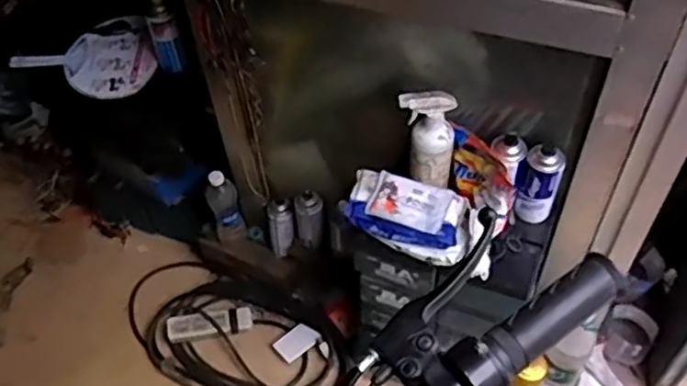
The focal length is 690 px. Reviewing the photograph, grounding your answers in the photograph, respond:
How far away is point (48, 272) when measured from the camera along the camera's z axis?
1.783 metres

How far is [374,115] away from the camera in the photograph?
4.231 feet

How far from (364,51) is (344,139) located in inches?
9.60

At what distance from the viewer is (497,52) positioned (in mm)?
1042

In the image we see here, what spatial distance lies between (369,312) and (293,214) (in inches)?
11.47

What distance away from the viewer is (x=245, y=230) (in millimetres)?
1637

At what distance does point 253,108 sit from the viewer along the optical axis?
1.322 m

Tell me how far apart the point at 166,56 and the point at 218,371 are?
70.5 centimetres

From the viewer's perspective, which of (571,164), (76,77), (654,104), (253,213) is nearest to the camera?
(654,104)

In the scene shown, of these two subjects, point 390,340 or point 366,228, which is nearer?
point 390,340

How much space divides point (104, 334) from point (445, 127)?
1020mm

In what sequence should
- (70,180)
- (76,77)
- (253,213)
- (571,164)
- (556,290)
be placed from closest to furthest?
(556,290) → (571,164) → (76,77) → (253,213) → (70,180)

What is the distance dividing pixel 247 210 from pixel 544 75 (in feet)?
2.674

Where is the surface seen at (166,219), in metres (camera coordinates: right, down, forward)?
(-0.445, 0.066, 1.737)

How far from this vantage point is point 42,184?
1.975 meters

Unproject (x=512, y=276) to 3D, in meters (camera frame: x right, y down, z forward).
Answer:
(0.272, 0.134, 1.114)

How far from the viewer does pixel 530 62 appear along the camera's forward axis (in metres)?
1.029

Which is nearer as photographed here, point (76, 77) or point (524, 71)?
point (524, 71)

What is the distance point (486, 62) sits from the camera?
1.066 metres

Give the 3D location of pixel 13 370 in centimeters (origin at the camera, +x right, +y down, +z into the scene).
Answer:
(-77.7, 41.8, 162.3)

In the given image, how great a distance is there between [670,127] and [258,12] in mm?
670

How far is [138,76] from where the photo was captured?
145.8cm

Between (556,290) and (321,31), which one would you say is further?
(321,31)
